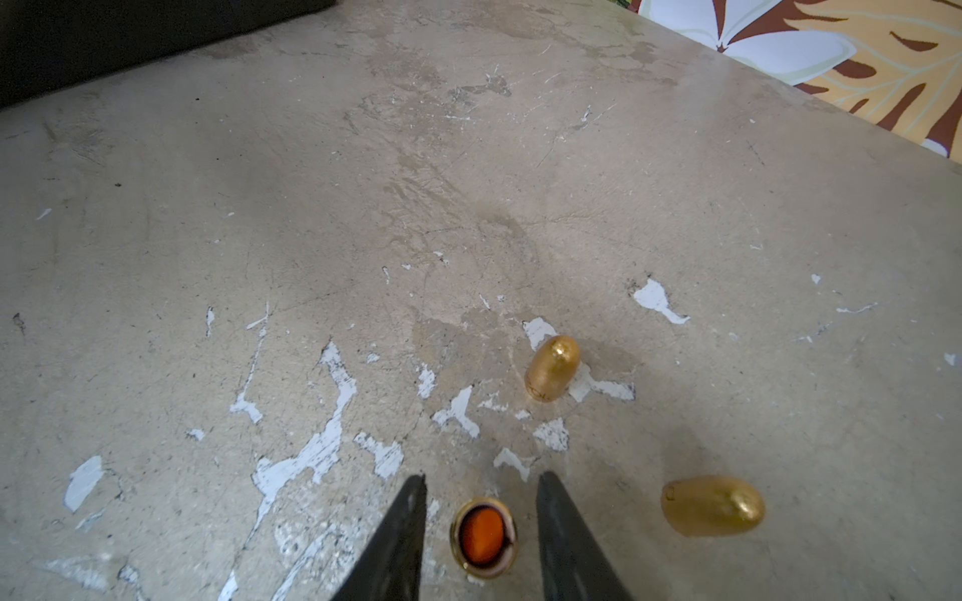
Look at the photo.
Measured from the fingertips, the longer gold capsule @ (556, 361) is 0.058m away.
